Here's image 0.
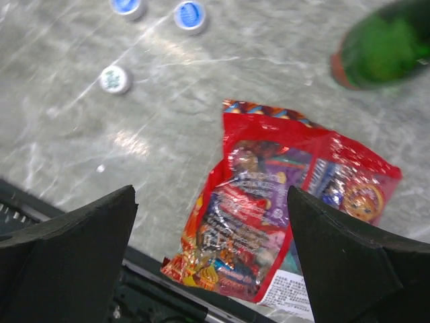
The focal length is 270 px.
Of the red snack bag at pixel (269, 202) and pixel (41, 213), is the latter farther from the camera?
Yes.
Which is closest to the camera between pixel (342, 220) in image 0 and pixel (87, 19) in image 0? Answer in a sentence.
Comparing how far pixel (342, 220) in image 0 and pixel (87, 19) in image 0 are from the camera, the nearer is pixel (342, 220) in image 0.
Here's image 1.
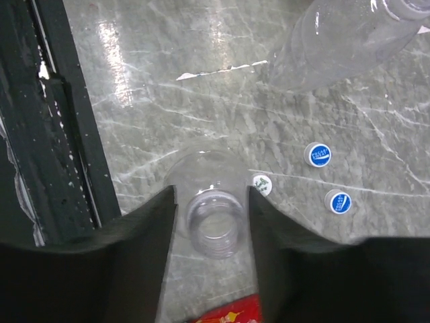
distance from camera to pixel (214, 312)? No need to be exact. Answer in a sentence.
Along the camera's viewing axis, pixel (214, 312) is 14in out.
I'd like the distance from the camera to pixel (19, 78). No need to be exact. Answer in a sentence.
The picture puts pixel (19, 78) at a depth of 11in.
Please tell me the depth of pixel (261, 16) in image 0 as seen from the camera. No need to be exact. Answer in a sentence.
Pixel (261, 16) in image 0 lies at roughly 11in from the camera.
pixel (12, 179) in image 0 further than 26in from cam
No.
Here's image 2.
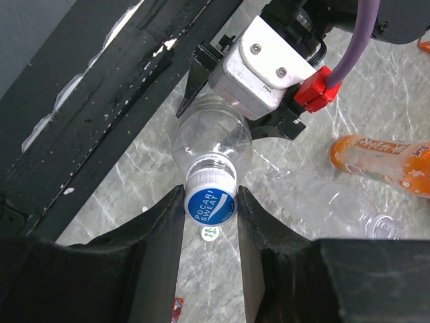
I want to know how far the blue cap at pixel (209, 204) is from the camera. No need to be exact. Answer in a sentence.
From the lens, the blue cap at pixel (209, 204) is about 5in away.
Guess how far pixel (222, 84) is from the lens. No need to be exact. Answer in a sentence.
The camera sees pixel (222, 84) at a depth of 6in.
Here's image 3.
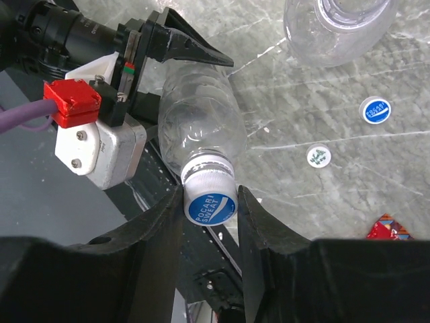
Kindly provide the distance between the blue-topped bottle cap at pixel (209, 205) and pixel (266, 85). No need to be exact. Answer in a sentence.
Taking depth into account, the blue-topped bottle cap at pixel (209, 205) and pixel (266, 85) are 9in apart.
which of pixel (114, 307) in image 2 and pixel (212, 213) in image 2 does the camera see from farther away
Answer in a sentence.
Between pixel (114, 307) in image 2 and pixel (212, 213) in image 2, the one lying at greater depth is pixel (212, 213) in image 2.
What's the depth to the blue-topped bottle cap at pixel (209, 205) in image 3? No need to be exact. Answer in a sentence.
From the look of it, the blue-topped bottle cap at pixel (209, 205) in image 3 is 5in from the camera.
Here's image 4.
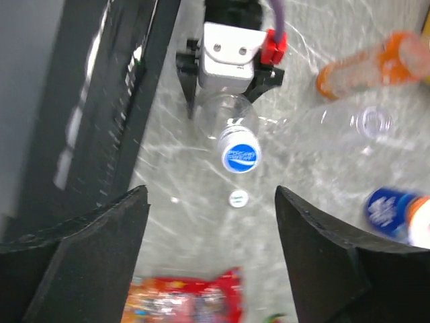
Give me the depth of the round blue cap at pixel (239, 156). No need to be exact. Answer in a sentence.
Along the camera's viewing axis, the round blue cap at pixel (239, 156) is 8in out.
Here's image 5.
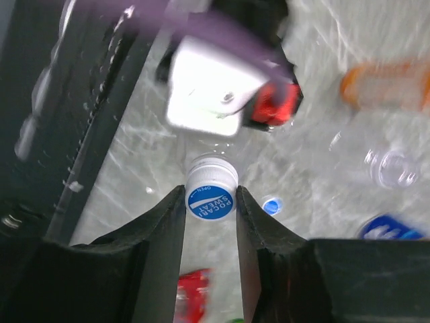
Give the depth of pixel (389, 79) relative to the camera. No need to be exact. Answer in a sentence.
Along the camera's viewing axis, pixel (389, 79) is 12in out.
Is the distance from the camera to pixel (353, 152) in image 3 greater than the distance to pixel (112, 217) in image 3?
No.
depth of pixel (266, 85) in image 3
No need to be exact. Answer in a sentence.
The distance from the camera to pixel (266, 85) in image 3 is 13in.
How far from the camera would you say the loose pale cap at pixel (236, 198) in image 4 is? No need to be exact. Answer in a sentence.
The camera is separated from the loose pale cap at pixel (236, 198) in image 4 by 18in.
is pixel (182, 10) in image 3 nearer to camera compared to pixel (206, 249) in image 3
Yes.
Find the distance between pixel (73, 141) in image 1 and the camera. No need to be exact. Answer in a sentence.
The camera sees pixel (73, 141) in image 1 at a depth of 12in.
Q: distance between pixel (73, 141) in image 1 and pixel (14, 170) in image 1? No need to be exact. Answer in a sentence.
As the crow flies, pixel (73, 141) in image 1 to pixel (14, 170) in image 1 is 3in.
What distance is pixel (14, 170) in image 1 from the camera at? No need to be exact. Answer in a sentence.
The distance between the lens and pixel (14, 170) in image 1 is 12in.
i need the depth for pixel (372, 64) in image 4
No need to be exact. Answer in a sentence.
From the look of it, pixel (372, 64) in image 4 is 14in from the camera.
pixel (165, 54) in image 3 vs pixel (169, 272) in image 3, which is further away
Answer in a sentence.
Ranking pixel (165, 54) in image 3 and pixel (169, 272) in image 3 by depth, the farther comes out as pixel (165, 54) in image 3.
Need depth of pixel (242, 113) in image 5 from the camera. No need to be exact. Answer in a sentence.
The range from the camera to pixel (242, 113) in image 5 is 5in.
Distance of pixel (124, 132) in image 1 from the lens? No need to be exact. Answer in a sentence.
The distance from the camera to pixel (124, 132) in image 1 is 12in.
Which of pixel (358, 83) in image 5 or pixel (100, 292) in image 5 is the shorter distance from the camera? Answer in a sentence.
Between pixel (358, 83) in image 5 and pixel (100, 292) in image 5, the one more in the foreground is pixel (100, 292) in image 5.
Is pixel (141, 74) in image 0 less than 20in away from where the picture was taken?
Yes.
